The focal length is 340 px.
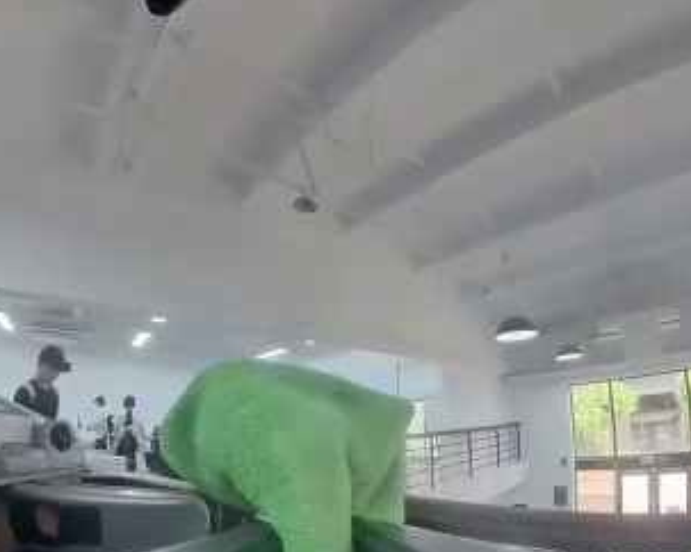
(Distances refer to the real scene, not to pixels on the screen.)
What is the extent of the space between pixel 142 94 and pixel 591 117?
360.1cm

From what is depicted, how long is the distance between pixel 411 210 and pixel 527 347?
3751 millimetres

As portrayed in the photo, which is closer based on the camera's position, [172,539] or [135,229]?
[172,539]

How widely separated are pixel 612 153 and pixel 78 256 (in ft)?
16.026

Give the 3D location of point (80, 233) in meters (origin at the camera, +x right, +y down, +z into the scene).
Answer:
(-2.147, -0.439, 2.432)

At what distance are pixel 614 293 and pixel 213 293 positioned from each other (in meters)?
5.620

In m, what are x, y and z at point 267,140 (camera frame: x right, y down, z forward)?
(-0.653, -1.194, 2.956)

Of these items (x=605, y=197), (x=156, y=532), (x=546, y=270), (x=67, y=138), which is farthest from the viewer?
(x=546, y=270)

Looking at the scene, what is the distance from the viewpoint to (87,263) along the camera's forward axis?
95.08 inches

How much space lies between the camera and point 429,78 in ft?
8.738

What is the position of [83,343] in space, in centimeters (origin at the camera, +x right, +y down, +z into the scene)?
(-327.2, 70.9, 357.0)

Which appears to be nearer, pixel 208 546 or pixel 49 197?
pixel 208 546

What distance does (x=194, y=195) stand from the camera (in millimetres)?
3180

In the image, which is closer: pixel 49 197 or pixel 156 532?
pixel 156 532

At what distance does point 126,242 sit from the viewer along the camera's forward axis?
2663mm

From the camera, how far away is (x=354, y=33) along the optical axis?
2.209 metres

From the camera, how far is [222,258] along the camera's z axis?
320.2cm

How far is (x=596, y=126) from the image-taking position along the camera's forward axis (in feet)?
9.160

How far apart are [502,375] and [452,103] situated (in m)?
4.929

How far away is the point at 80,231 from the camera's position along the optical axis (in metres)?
2.437

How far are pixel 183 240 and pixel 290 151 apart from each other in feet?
4.076

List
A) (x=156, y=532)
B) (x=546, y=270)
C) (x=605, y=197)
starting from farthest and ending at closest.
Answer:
1. (x=546, y=270)
2. (x=605, y=197)
3. (x=156, y=532)

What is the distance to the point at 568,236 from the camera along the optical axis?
4.058 m
